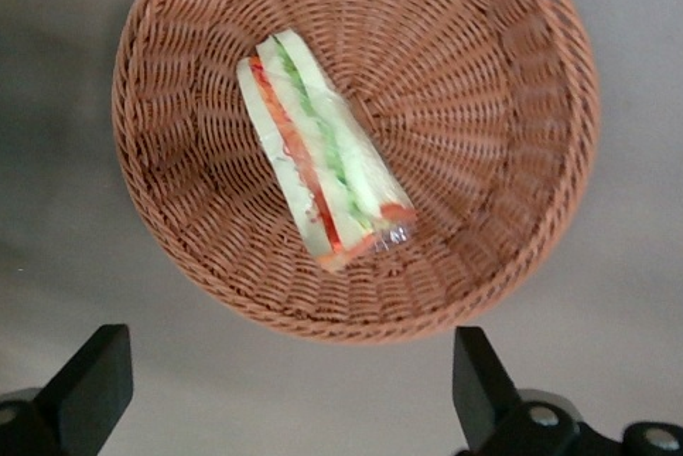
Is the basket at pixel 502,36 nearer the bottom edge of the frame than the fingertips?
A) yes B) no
B
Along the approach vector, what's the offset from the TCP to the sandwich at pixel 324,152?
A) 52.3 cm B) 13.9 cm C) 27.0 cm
B
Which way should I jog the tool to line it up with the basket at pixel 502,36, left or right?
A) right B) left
A
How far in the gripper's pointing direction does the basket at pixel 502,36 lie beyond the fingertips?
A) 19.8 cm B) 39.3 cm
A
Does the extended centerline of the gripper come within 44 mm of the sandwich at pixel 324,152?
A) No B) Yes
B
